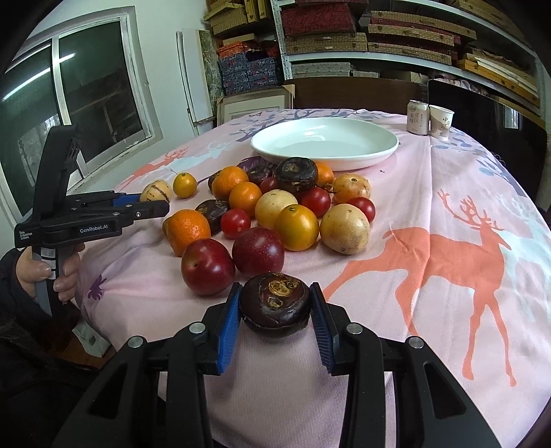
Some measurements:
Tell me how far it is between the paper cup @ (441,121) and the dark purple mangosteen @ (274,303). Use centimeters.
around 57.7 centimetres
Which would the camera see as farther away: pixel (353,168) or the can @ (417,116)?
the can @ (417,116)
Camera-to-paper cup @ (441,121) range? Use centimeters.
around 35.2 centimetres
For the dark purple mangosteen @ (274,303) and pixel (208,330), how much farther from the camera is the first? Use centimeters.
around 2.7 centimetres
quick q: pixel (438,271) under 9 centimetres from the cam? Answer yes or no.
no
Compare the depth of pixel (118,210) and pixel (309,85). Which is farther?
pixel (309,85)
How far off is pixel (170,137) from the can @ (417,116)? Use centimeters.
around 148.5 centimetres
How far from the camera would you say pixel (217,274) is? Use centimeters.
around 13.5 centimetres
